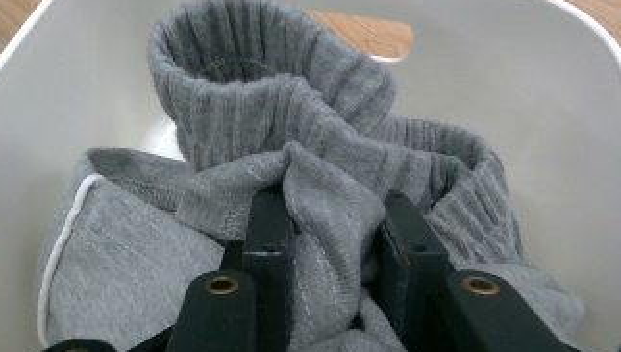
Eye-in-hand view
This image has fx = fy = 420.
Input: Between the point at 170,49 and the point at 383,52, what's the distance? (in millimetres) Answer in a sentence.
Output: It's about 183 mm.
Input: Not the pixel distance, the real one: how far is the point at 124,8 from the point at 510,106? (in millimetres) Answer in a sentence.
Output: I get 171 mm.
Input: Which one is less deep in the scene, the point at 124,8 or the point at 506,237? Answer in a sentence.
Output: The point at 506,237 is closer to the camera.
